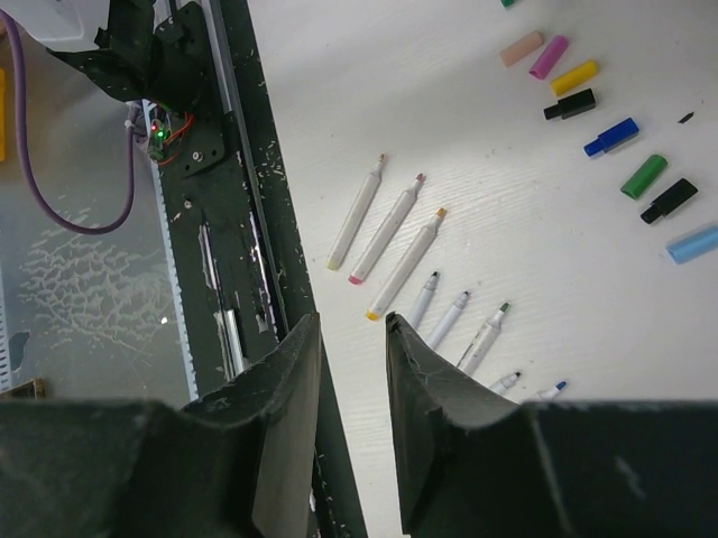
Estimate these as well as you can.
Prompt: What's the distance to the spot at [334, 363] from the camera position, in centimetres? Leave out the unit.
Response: 39.8

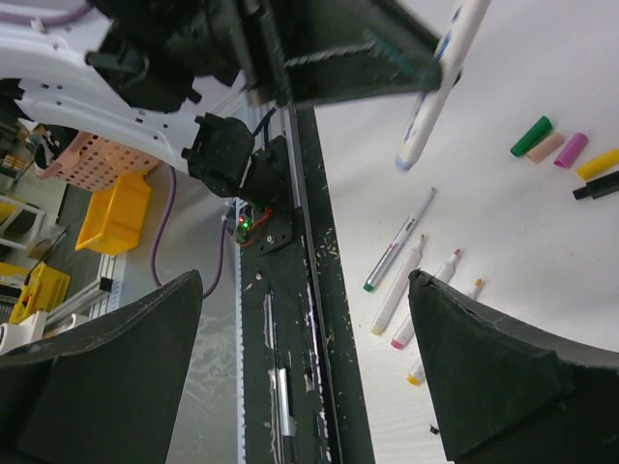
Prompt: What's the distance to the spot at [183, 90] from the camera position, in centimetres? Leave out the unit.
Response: 29.6

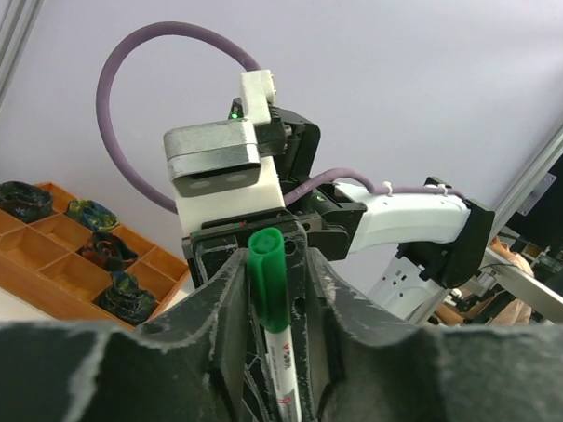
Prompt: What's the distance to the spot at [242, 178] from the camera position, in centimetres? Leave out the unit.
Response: 18.3

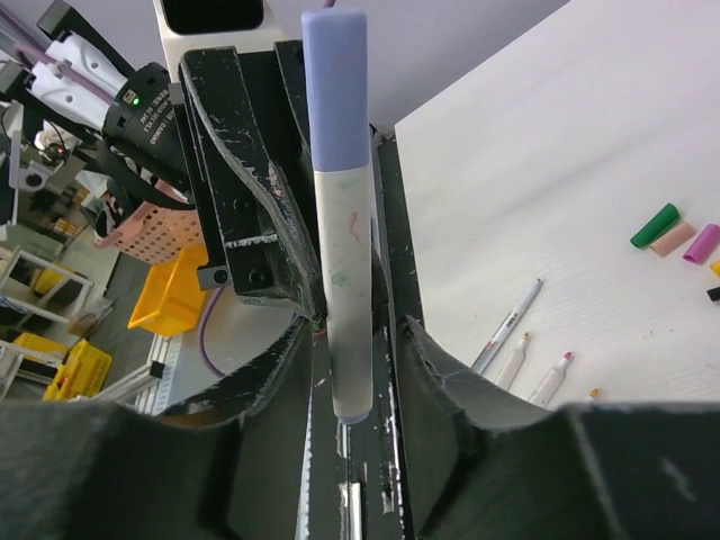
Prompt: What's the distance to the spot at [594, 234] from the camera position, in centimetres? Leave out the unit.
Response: 39.4

